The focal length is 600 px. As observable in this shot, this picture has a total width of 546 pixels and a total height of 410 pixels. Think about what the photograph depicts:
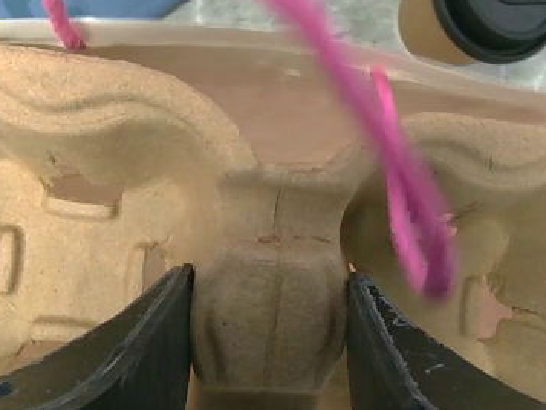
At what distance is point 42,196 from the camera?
16.2 centimetres

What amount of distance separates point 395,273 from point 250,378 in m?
0.062

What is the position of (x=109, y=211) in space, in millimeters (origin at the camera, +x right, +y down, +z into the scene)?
(-44, 2, 163)

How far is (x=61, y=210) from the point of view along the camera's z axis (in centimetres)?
16.3

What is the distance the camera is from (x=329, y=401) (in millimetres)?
144

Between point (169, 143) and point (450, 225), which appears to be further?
point (450, 225)

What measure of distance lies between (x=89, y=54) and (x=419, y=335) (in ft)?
0.301

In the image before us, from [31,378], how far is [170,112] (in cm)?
6.7

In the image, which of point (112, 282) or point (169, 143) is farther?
point (112, 282)

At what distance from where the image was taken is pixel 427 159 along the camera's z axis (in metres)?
0.143

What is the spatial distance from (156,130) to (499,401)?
9.2 cm

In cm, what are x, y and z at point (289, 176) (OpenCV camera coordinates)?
(0.4, -0.6, 13.5)

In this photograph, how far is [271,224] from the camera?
0.136 metres

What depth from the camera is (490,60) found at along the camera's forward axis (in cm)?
34.9

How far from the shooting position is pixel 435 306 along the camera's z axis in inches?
6.98

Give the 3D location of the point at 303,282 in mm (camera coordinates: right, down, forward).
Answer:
(7, 17, 133)

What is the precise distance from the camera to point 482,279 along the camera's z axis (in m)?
0.177

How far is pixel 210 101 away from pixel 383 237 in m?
0.066

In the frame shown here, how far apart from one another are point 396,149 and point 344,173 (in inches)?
0.54

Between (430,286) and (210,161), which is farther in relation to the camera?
(430,286)

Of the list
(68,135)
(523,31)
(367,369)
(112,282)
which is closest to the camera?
(367,369)

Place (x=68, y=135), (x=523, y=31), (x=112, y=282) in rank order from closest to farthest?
(x=68, y=135) → (x=112, y=282) → (x=523, y=31)

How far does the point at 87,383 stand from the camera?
0.081 meters
